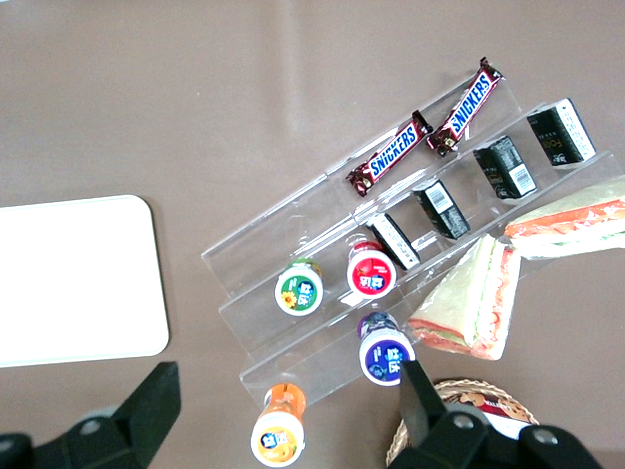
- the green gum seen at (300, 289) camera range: 43.4 cm
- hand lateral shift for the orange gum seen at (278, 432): Left 3.1 cm
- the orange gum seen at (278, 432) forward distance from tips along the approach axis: 21.6 cm
